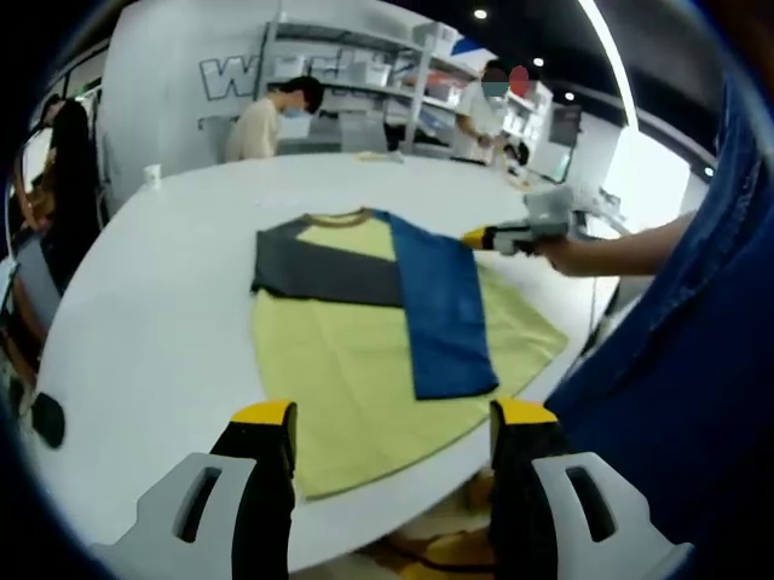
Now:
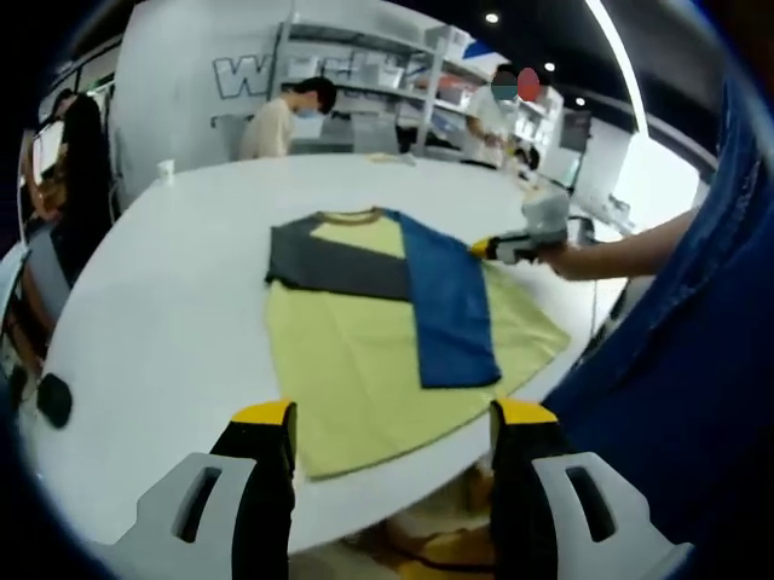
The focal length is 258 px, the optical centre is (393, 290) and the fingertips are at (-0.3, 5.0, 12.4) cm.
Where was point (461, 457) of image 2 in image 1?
[458, 471]
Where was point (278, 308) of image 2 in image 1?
[264, 317]
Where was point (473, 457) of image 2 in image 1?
[471, 470]
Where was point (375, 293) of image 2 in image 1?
[365, 299]
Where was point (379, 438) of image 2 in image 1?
[372, 453]
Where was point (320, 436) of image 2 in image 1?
[312, 450]
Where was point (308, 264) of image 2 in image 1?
[295, 269]
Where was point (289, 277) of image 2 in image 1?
[275, 285]
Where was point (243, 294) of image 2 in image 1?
[230, 302]
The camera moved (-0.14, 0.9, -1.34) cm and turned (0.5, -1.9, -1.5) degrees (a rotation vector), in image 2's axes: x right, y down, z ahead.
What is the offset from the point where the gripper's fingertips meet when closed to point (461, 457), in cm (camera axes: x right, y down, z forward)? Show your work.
In image 1: (458, 471)
Lens distortion: too large to triangulate
Depth ≈ 18.1 cm
Right of the camera ≈ 5.8 cm
Down from the camera ≈ 14.3 cm
From the fingertips = (right, down, depth) − fingertips = (5.8, 14.3, 18.1) − (-0.3, 5.0, 12.4) = (6.1, 9.3, 5.7) cm
Is that point where the fingertips would close? no
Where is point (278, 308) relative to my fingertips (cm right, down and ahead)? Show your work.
In image 1: (264, 317)
Lens distortion: small
Corrected for the turn = (264, 317) rotated by (-0.5, 1.9, 1.5) degrees = (274, 316)
Shift in y = 316 − 308 = 8 px, too small to triangulate
Depth ≈ 27.2 cm
Right of the camera ≈ -13.1 cm
Down from the camera ≈ 2.1 cm
From the fingertips = (right, down, depth) − fingertips = (-13.1, 2.1, 27.2) − (-0.3, 5.0, 12.4) = (-12.8, -2.9, 14.8) cm
Is that point where the fingertips would close? no
